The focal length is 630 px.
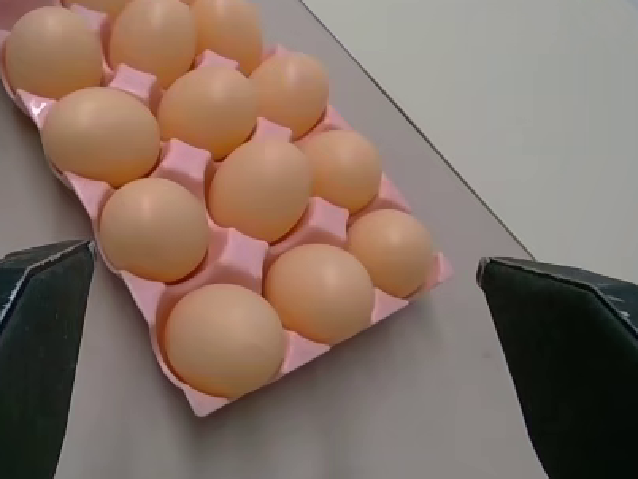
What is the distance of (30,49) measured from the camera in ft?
0.796

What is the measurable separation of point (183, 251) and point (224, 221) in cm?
2.8

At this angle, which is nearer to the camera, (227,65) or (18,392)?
(18,392)

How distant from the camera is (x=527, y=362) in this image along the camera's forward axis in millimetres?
92

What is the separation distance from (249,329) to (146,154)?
0.085 meters

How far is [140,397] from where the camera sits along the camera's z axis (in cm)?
22.3

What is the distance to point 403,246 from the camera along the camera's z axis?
0.871 ft

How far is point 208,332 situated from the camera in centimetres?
20.9

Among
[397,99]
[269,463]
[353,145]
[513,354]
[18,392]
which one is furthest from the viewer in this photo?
[397,99]

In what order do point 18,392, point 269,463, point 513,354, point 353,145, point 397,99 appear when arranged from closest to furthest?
1. point 18,392
2. point 513,354
3. point 269,463
4. point 353,145
5. point 397,99

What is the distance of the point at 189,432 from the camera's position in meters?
0.221

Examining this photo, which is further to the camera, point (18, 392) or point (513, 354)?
point (513, 354)

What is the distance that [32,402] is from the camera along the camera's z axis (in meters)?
0.069

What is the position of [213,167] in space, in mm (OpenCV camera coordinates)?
(-45, -31, 261)

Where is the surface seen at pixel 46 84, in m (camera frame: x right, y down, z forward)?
(-0.112, -0.064, 0.246)

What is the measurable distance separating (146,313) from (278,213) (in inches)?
2.69

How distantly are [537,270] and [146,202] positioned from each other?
0.160 m

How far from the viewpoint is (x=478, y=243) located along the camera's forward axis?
34.7cm

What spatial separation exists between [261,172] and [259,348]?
0.247 ft

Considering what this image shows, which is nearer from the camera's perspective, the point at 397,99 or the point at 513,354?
the point at 513,354

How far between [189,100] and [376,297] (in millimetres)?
113

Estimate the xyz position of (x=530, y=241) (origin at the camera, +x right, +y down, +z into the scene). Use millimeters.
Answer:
(117, 1, 366)

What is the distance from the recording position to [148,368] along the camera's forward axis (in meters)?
0.231
